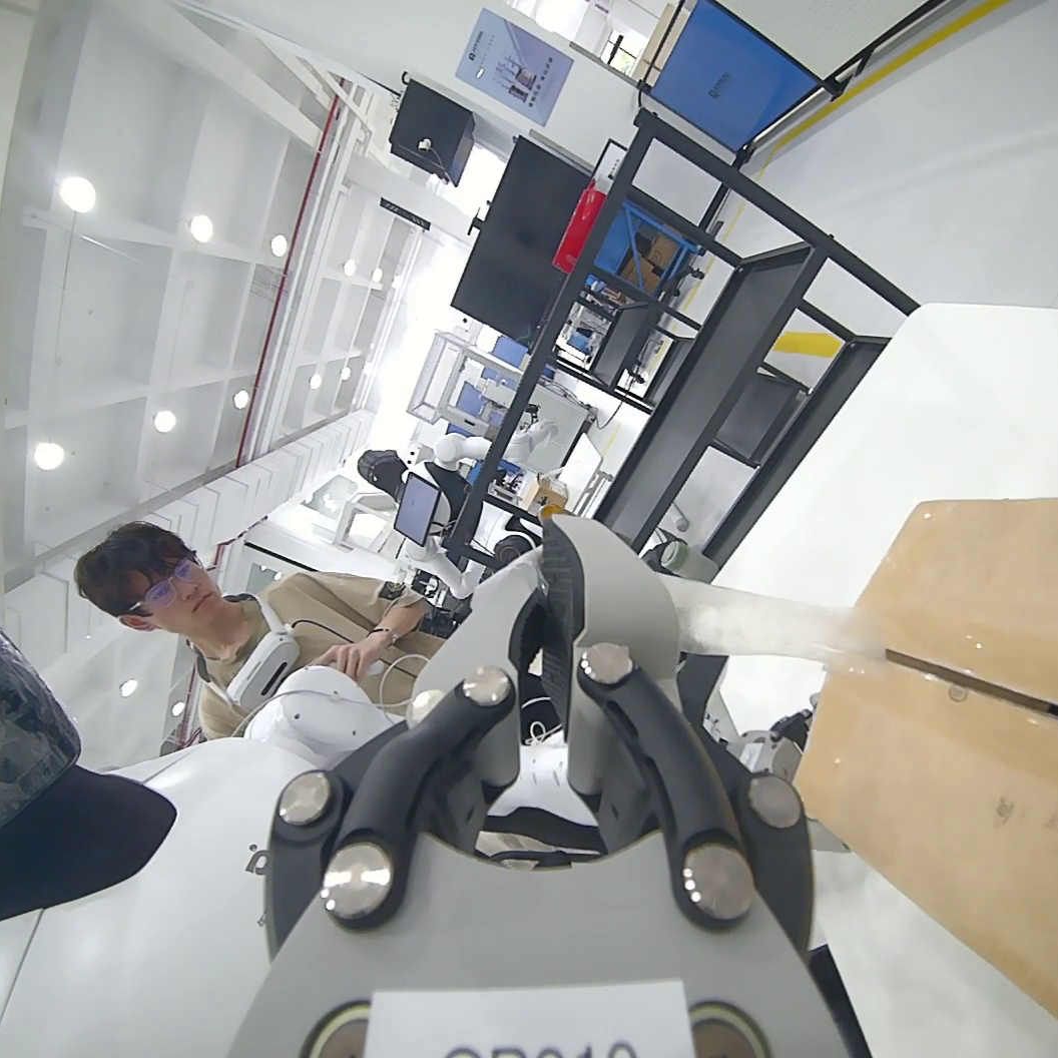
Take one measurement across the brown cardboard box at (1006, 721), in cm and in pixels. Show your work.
Actual span ≈ 24.2 cm
Edges: (1006, 501), (1006, 975)
Apparent span = 975 − 501 = 474 px
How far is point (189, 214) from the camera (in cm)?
339.3
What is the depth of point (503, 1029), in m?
0.04
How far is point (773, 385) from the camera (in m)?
1.77
